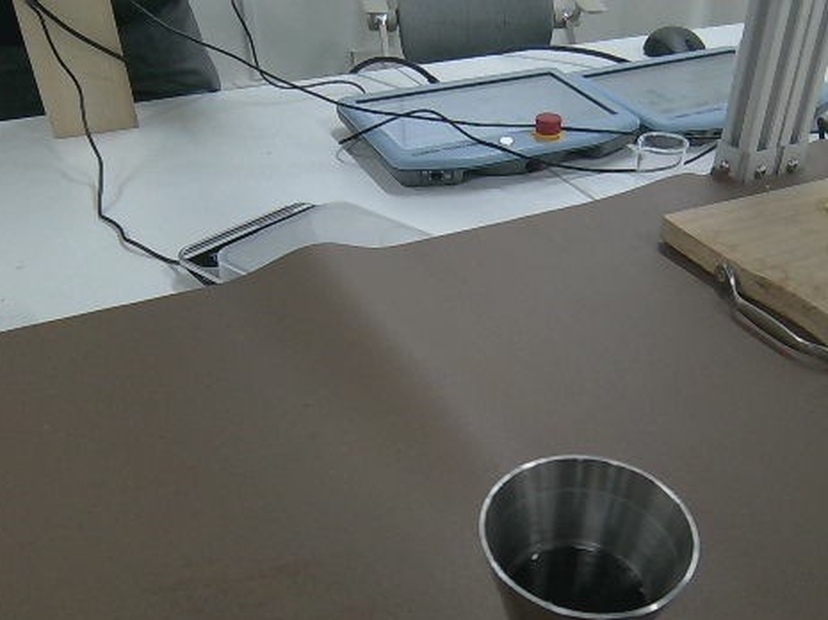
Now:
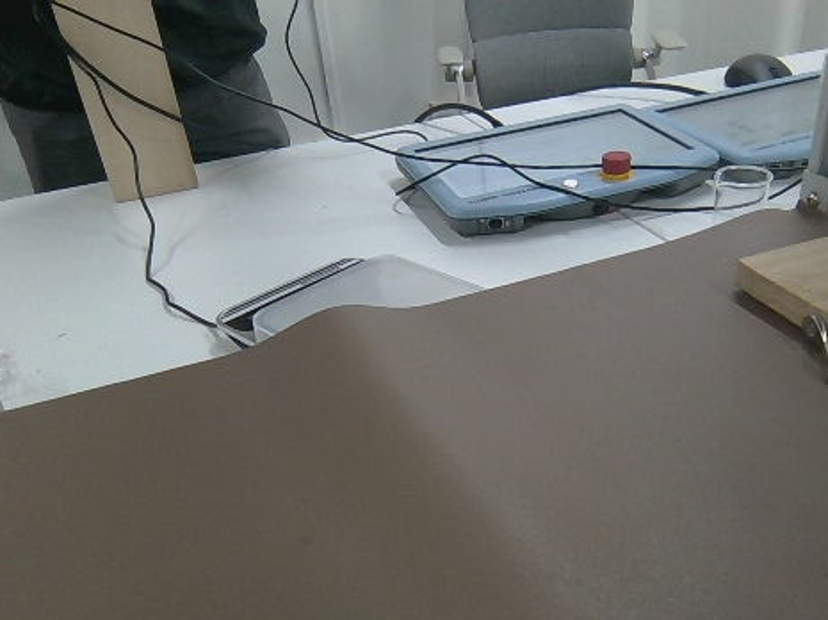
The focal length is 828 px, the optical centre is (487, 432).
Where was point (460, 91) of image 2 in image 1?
[383, 41]
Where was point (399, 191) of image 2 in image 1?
[342, 140]
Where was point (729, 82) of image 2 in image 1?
[648, 52]
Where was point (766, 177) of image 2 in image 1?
[683, 144]
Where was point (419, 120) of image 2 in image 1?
[354, 70]
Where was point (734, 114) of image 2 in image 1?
[653, 83]
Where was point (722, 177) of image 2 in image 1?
[644, 142]
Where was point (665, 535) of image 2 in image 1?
[607, 433]
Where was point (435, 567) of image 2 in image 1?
[424, 456]
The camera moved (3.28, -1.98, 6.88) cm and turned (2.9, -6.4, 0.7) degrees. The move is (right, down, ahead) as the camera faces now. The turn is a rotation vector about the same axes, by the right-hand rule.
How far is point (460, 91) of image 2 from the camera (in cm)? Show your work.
Same point in image 1: (383, 41)
Lens distortion: small
Corrected for the turn = (383, 41) rotated by (-2.9, 6.4, -0.7) degrees = (473, 95)
Shift in x = 473 - 460 = 13 px
Pixels from centre = 473 - 487 = -14 px
Depth = (focal length · move right - pixels from centre · move ahead) / shift = (828 · 3.28 - (-14) · 6.88) / 13 = (2715.84 - (-96.32)) / 13 = 2812.16 / 13 = 216.3 cm
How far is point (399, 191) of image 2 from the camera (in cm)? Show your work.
Same point in image 1: (342, 140)
Lens distortion: small
Corrected for the turn = (342, 140) rotated by (-2.9, 6.4, -0.7) degrees = (434, 191)
Shift in x = 434 - 399 = 35 px
Pixels from centre = 434 - 487 = -53 px
Depth = (focal length · move right - pixels from centre · move ahead) / shift = (828 · 3.28 - (-53) · 6.88) / 35 = (2715.84 - (-364.64)) / 35 = 3080.48 / 35 = 88.0 cm
